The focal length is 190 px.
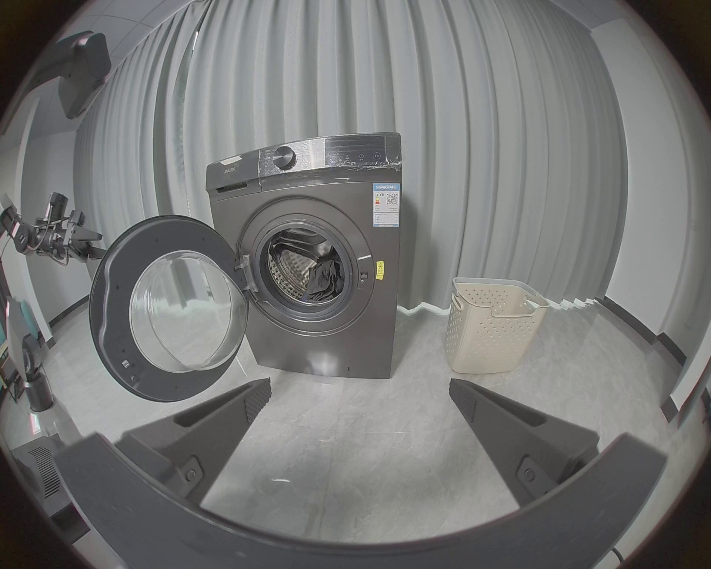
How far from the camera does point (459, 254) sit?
3.434 feet

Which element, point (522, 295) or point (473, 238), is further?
point (473, 238)

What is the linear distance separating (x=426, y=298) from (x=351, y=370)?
73.3 centimetres

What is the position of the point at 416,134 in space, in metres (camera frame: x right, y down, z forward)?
(0.301, -0.751, 0.793)

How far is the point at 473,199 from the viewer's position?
91.5 cm

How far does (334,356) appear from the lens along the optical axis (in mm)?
696

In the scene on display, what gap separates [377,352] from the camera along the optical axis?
665mm

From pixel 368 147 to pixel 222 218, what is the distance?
487 mm

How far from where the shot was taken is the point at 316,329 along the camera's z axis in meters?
0.655

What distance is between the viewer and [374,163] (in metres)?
0.415

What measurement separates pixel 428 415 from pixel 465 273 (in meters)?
0.853

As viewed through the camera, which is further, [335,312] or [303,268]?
[303,268]

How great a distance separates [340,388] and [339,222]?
620 mm

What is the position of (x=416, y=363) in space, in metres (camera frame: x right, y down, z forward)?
(0.273, 0.363, 0.813)

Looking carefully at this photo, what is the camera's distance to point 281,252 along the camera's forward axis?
2.851ft

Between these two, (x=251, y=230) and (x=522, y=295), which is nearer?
(x=251, y=230)

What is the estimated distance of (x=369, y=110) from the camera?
29.50 inches

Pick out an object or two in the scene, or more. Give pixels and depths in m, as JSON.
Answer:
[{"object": "drum", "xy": [284, 273], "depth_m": 0.887}]
